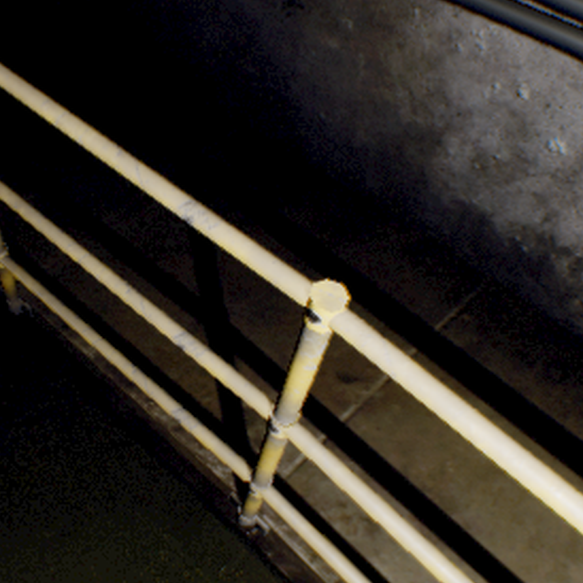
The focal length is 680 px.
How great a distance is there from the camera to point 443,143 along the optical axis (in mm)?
2709

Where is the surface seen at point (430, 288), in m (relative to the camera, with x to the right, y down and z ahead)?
(0.52, 0.00, 2.90)

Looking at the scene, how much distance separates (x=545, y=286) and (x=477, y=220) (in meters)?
0.35

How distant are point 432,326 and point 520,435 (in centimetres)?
49

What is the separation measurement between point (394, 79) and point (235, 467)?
5.03 ft

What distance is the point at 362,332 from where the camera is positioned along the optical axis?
1.23m

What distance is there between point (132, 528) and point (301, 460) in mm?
1164

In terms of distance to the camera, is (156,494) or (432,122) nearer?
(432,122)

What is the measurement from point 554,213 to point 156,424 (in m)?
1.57

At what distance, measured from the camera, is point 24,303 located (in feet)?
8.41

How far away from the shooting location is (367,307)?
280 centimetres

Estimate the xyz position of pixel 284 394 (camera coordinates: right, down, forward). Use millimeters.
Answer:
(-29, 231, 1524)

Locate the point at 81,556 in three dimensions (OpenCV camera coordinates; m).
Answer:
(-0.97, 1.22, 2.96)

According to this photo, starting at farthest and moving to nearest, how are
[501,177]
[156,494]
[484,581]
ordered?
1. [156,494]
2. [501,177]
3. [484,581]

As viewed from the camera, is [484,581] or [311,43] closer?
[484,581]

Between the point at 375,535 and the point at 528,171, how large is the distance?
134 centimetres

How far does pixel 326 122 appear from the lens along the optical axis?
2988 mm

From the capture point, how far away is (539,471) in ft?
3.72

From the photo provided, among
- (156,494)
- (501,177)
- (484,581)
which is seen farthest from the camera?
(156,494)

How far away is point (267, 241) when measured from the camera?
9.54ft

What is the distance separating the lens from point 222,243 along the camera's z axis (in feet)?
4.30

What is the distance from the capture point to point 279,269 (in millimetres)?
1276

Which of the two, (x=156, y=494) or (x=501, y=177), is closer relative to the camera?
(x=501, y=177)
